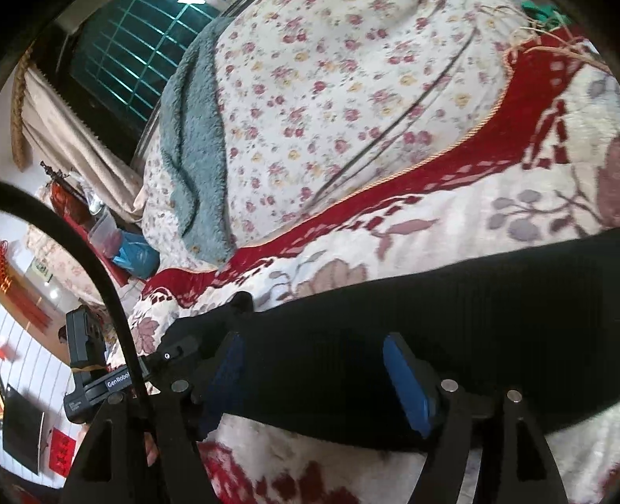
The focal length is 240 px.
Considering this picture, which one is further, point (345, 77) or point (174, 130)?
point (174, 130)

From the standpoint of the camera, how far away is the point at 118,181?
90.7 centimetres

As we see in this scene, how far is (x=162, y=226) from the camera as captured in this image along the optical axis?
2.773 ft

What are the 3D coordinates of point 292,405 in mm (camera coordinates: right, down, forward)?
(-13, 112, 151)

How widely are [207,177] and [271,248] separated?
28.7 centimetres

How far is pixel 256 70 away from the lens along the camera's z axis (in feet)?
1.37

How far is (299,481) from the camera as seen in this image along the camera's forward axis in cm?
11.6

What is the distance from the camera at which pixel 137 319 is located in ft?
2.16

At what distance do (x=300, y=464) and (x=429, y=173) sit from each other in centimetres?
38.0

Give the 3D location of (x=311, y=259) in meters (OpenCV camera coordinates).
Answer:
(0.002, 0.010, 0.316)

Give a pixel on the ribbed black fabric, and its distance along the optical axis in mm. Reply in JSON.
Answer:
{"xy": [485, 310], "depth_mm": 103}

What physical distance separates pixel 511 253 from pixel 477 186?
13.2 centimetres

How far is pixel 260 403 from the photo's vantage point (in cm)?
17.0

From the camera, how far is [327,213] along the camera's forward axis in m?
0.45

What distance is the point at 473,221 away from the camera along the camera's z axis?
7.28 inches

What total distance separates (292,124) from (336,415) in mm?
494

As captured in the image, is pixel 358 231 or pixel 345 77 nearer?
pixel 358 231

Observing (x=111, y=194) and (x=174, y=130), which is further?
(x=111, y=194)
